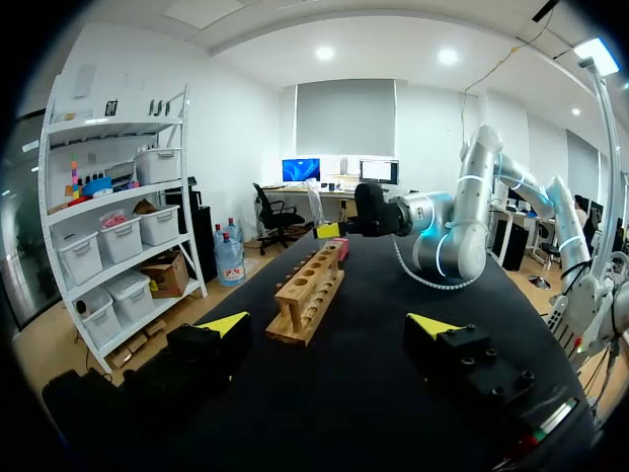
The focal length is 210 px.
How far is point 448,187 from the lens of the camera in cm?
248.1

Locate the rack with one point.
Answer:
(312,296)

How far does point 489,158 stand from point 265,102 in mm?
3216

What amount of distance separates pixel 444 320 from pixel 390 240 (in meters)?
0.473

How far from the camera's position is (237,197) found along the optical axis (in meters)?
2.610

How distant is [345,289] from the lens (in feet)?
1.445

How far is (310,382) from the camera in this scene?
22.0cm

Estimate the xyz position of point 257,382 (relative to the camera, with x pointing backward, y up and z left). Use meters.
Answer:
(-0.216, -0.183, 0.074)

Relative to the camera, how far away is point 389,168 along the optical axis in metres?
2.557

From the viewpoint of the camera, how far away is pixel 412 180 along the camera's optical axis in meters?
2.666

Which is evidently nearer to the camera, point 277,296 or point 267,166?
point 277,296

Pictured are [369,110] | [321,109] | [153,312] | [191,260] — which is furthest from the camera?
[321,109]

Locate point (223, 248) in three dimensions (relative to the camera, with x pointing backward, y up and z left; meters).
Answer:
(-1.746, -0.108, 0.797)

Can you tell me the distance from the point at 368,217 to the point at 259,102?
9.991 ft

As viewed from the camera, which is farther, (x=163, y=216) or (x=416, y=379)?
(x=163, y=216)

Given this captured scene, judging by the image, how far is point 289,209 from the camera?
2831 millimetres

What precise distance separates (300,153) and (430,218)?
303.0 cm

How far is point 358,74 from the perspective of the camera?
229.2cm
